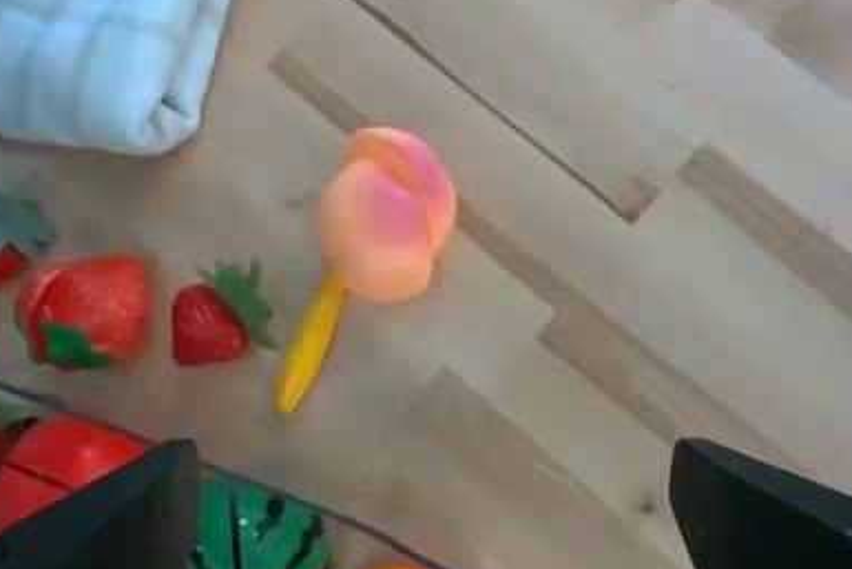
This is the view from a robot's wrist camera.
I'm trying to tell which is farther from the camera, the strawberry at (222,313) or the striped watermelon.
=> Looks like the strawberry.
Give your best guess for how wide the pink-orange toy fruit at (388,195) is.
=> My estimate is 4 cm.
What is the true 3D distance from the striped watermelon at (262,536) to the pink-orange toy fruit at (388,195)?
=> The distance is about 12 cm.
